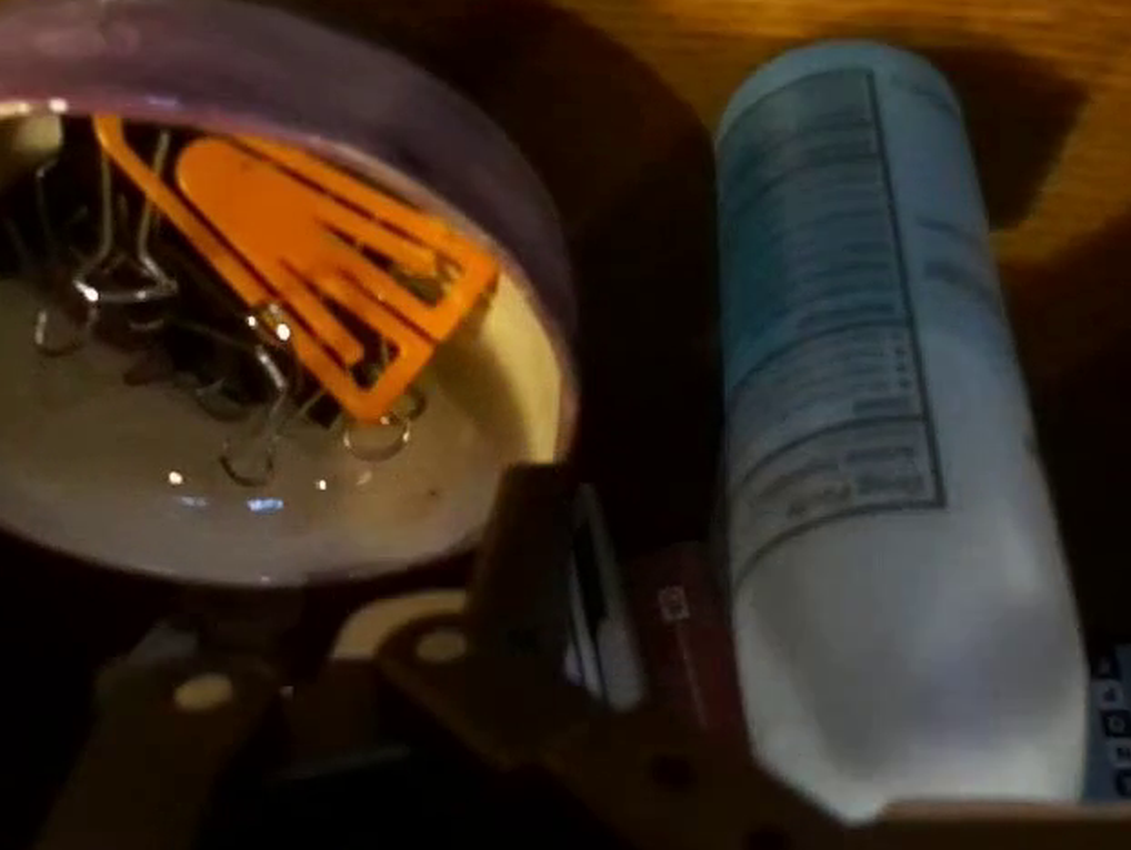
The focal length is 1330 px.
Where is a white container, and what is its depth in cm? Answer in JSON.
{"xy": [908, 630], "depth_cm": 14.3}
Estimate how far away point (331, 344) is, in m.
0.202
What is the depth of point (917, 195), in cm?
18.3
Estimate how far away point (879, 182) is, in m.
0.184
